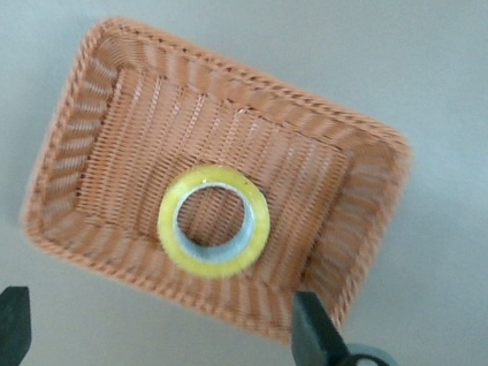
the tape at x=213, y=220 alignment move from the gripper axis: Right by 0.036 m and down by 0.051 m.
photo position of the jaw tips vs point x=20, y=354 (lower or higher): Higher.
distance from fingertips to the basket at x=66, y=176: 0.332 m.
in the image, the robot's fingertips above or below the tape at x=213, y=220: Below.
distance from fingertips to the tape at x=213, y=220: 0.345 m.
